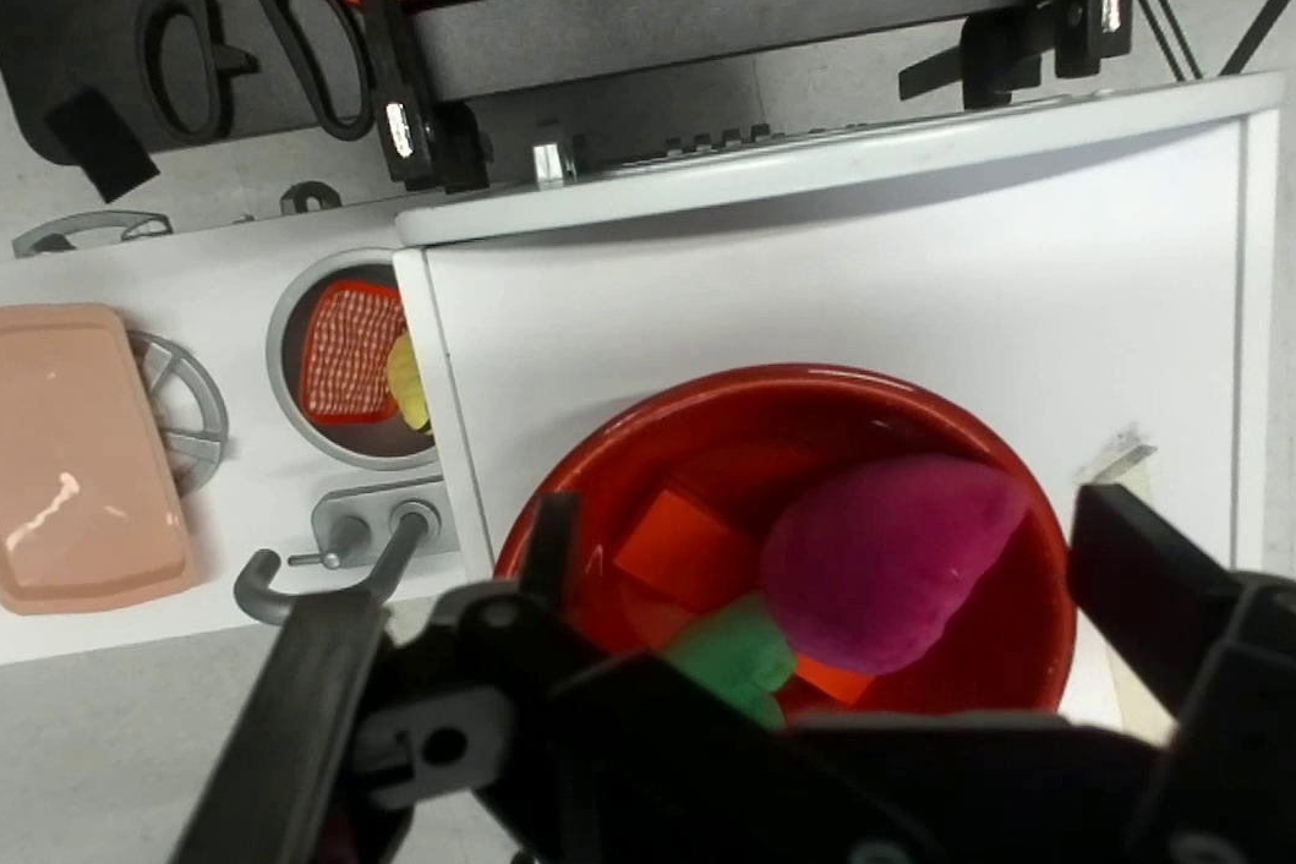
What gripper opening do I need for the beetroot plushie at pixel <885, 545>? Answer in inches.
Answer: 2.0 inches
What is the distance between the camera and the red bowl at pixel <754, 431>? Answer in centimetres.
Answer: 27.0 centimetres
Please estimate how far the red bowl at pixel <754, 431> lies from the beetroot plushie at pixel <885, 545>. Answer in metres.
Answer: 0.060 metres
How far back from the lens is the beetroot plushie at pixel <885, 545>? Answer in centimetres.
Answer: 22.6 centimetres
